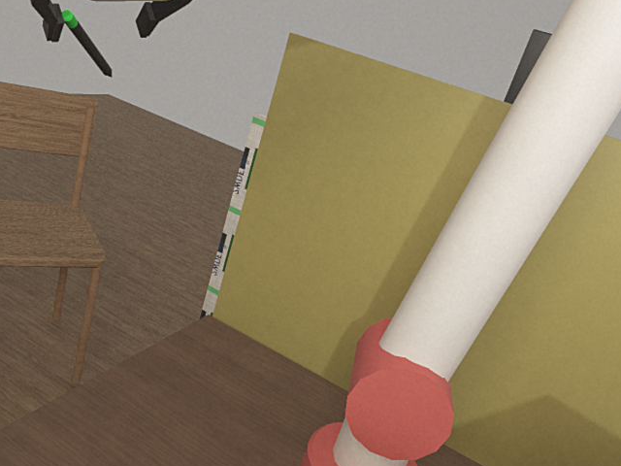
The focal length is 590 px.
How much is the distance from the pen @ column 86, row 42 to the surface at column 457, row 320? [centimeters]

40.7 cm.

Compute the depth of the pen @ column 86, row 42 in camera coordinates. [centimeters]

51.8 cm.

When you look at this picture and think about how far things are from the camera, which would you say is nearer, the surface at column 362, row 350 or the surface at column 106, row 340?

The surface at column 362, row 350.

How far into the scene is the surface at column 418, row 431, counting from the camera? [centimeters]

52.4 cm.

